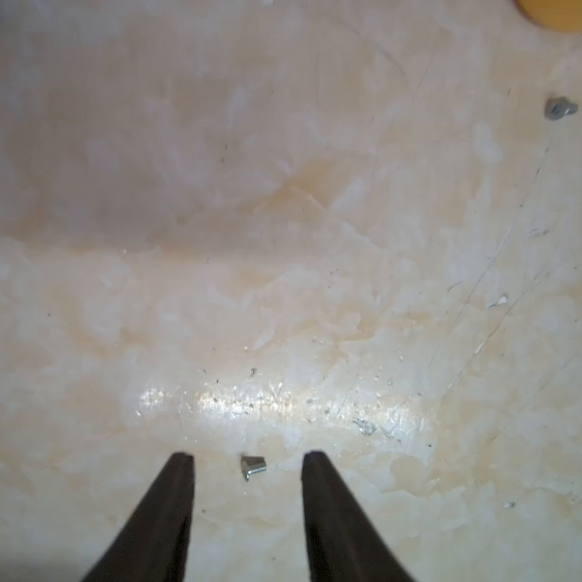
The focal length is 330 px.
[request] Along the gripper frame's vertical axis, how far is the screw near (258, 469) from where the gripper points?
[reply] 11.1 cm down
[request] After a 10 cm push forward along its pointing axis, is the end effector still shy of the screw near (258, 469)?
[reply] no
